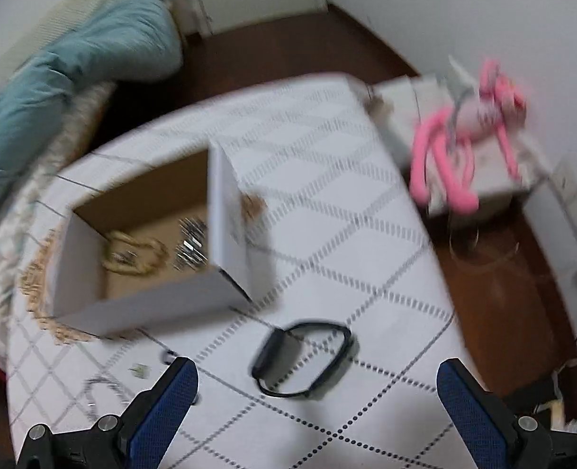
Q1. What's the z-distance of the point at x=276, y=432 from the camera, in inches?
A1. ~7.1 inches

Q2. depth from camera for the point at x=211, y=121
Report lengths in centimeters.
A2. ~37.3 centimeters

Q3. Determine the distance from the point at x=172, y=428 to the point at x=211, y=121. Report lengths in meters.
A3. ~0.375 meters

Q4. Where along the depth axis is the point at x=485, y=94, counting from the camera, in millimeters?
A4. ~526 millimeters

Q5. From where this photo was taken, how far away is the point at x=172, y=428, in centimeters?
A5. ~7.6 centimeters

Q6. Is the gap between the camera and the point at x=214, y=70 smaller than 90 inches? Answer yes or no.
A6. Yes

